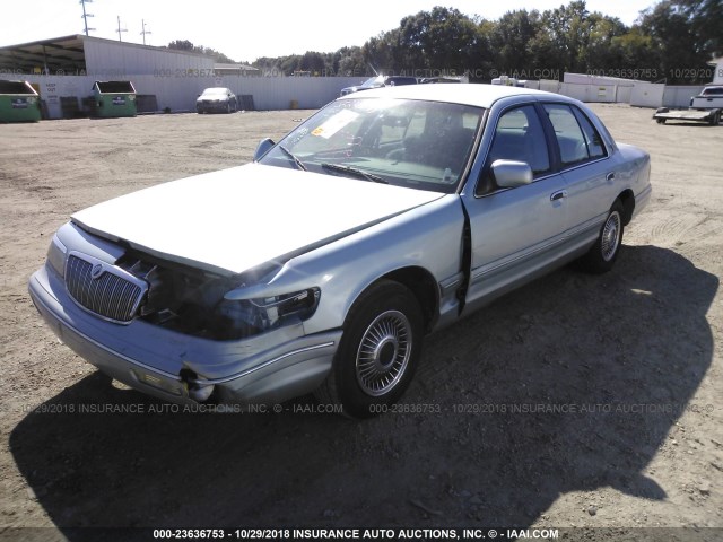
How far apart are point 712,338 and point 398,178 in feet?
8.92

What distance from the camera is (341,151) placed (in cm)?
396

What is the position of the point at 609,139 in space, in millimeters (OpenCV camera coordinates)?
(2318, -1230, 5262)

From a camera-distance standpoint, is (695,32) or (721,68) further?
(695,32)

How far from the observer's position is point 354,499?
8.46 feet

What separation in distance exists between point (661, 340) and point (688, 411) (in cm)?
96

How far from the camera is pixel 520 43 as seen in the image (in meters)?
67.2

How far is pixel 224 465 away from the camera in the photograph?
2.78 meters

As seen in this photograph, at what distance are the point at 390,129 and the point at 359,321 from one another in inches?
67.9

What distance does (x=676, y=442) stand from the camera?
304 centimetres

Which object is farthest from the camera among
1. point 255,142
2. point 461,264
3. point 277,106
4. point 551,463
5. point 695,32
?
point 695,32

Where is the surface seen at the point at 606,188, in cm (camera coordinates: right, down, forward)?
(214, -73, 493)

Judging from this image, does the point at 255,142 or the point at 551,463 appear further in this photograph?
the point at 255,142

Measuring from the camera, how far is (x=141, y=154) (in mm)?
13102

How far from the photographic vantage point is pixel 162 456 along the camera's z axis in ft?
9.27

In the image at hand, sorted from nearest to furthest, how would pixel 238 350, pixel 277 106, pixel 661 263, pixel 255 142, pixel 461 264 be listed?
pixel 238 350 < pixel 461 264 < pixel 661 263 < pixel 255 142 < pixel 277 106

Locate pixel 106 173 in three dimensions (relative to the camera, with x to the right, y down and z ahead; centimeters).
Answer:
(-480, -184, 1060)

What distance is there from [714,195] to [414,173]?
742 centimetres

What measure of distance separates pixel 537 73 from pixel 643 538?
221 feet

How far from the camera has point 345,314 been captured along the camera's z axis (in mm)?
2689

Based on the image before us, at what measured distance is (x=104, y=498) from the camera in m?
2.53

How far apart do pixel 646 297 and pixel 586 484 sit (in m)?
2.79

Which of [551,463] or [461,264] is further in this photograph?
[461,264]
